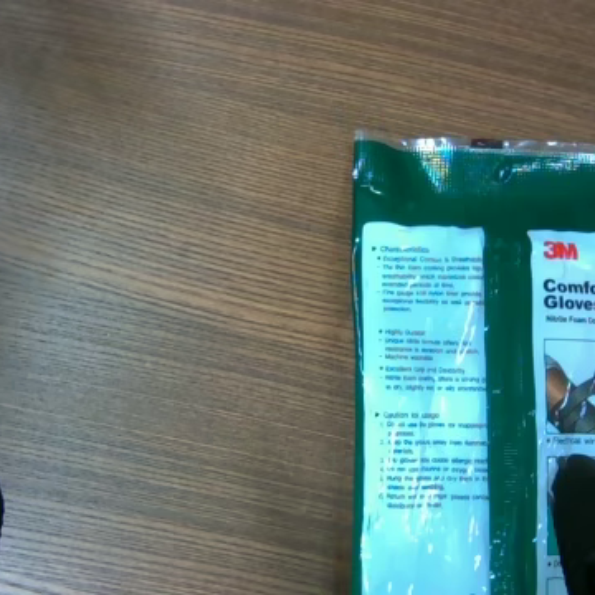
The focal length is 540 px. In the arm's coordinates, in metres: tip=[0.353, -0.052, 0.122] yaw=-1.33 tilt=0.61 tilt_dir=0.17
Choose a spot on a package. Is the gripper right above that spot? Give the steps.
Package: pixel (504, 357)
Spot straight below the gripper: (262, 424)
Gap right in the picture ≈ 0.099 m
Gap up in the picture ≈ 0.029 m
Picture right, in the arm's axes = (cos(yaw), sin(yaw)) = (cos(-1.33), sin(-1.33)) = (0.238, -0.971)
Picture up, in the arm's axes = (-sin(yaw), cos(yaw)) = (0.971, 0.238)
Move = gap right * picture right + gap up * picture up = 0.099 * (0.238, -0.971) + 0.029 * (0.971, 0.238) = (0.052, -0.089) m
Target = tip + move = (0.353, -0.052) + (0.052, -0.089) = (0.405, -0.141) m
Distance to move = sqrt(0.052^2 + (-0.089)^2) = 0.103 m
Lined up (within 0.02 m)? 0.103 >= 0.02, so no
